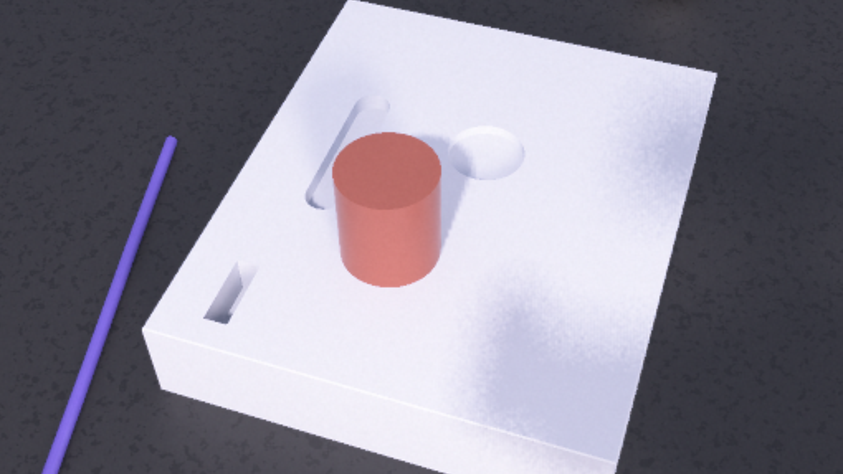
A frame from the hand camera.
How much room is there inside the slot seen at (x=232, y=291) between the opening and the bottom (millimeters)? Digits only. 15
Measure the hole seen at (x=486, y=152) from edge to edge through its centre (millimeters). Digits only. 28
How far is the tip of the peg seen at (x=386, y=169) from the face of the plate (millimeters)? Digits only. 38
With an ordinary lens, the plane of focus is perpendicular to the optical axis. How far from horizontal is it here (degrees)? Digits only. 41
